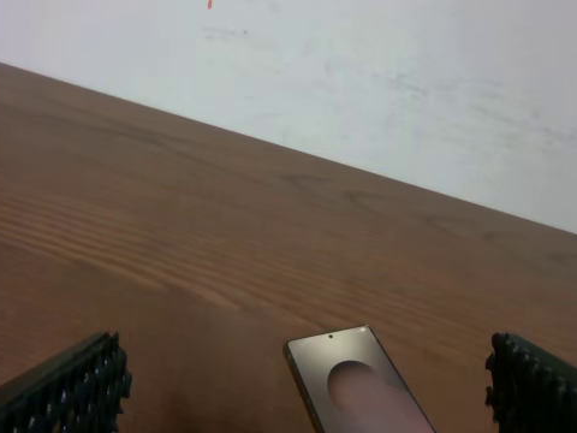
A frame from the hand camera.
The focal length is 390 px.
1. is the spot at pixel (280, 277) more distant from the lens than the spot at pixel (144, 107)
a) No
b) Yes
a)
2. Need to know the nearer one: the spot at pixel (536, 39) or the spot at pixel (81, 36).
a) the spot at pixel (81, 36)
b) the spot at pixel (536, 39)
b)
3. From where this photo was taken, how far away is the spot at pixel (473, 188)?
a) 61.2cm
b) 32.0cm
a)
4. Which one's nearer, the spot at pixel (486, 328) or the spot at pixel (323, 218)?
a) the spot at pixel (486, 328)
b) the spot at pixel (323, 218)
a)
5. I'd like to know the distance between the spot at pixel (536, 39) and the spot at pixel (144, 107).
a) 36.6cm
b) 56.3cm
b)
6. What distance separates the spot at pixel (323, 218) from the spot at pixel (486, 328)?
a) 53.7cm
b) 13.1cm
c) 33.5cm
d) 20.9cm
d)
